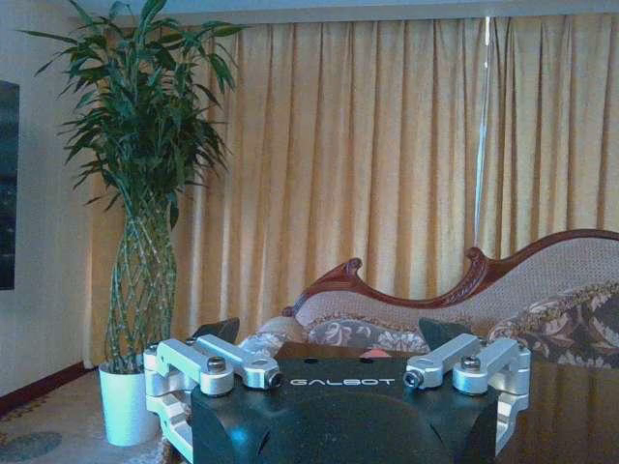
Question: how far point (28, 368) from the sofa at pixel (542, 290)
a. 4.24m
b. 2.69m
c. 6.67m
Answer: b

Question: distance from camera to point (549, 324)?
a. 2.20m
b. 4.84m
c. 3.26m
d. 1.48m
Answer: d

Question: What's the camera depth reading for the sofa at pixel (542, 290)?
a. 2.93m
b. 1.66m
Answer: b

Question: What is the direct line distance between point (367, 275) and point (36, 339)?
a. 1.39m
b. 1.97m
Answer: b

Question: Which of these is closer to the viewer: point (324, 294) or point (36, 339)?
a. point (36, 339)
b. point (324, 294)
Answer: b

